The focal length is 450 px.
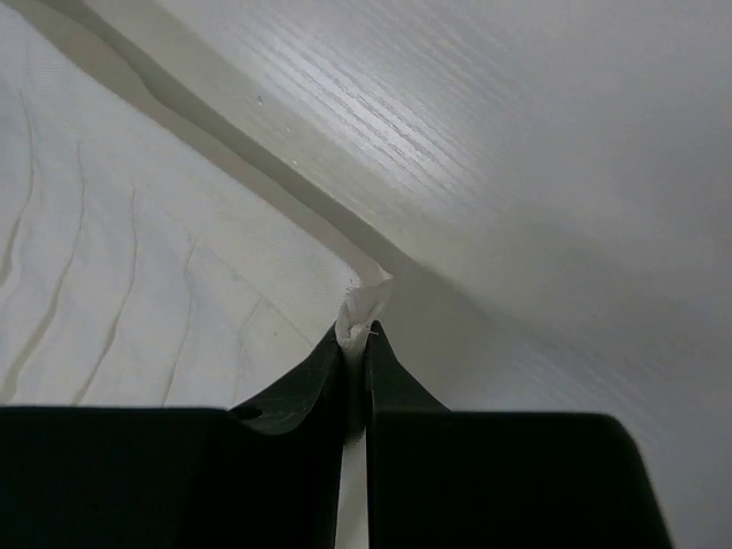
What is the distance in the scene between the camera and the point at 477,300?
17.2 centimetres

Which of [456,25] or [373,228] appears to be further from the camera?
[373,228]

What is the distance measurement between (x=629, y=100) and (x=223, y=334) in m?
0.18

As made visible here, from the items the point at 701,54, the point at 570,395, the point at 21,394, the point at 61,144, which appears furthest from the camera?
the point at 21,394

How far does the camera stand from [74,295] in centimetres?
24.1

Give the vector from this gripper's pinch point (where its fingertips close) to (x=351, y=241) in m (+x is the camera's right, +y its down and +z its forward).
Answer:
(-0.004, -0.031, 0.030)

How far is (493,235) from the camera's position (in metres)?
0.16

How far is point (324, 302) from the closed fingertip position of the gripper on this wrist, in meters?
0.03

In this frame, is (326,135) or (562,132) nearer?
(562,132)

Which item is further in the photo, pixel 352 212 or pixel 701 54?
pixel 352 212

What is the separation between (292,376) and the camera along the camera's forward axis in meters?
0.10

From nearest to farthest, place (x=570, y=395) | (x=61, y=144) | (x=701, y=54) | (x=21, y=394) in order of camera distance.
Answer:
1. (x=701, y=54)
2. (x=570, y=395)
3. (x=61, y=144)
4. (x=21, y=394)

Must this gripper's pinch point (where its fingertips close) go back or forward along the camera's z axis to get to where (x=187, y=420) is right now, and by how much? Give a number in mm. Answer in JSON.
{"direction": "back", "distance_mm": 116}

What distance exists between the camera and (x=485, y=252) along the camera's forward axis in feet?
0.55

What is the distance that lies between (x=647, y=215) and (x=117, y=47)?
8.91 inches

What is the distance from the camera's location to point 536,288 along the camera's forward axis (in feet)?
0.54

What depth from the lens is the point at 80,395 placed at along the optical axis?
0.26m

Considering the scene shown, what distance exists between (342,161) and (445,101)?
0.148 ft

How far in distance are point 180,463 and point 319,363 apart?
0.236ft

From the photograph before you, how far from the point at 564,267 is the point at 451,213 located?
0.04 metres

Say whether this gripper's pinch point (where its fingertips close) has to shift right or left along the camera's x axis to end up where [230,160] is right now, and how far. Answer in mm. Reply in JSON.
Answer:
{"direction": "left", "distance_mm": 55}

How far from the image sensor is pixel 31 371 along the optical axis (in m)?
0.27

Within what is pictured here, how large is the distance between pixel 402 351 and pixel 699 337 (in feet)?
0.35

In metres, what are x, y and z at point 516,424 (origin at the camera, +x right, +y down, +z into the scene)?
(0.010, 0.011, 0.033)

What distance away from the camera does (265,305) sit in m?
0.19

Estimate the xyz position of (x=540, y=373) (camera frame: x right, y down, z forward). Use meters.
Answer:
(0.062, 0.039, 0.170)

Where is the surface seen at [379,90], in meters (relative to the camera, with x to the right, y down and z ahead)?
(0.001, -0.066, 0.165)
